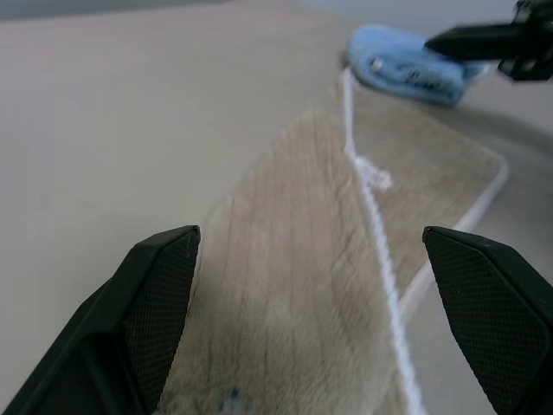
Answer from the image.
- From this vantage point, how far off is the towel at <285, 329>?
- It's about 15.6 centimetres away.
- Could you estimate how far the surface at <444, 108> is from the camera?
- I'd say 41.5 centimetres.
- Give me the difference in range between the surface at <479, 50> and the surface at <496, 284>, the first being farther.
- Depth difference is 22.4 centimetres.
- Determine whether the surface at <178, 260> or the surface at <533, 315> is closer to the camera.
- Should be the surface at <533, 315>.
- Which would the camera see as farther away: the surface at <395, 165> or the surface at <356, 306>?
- My answer is the surface at <395, 165>.
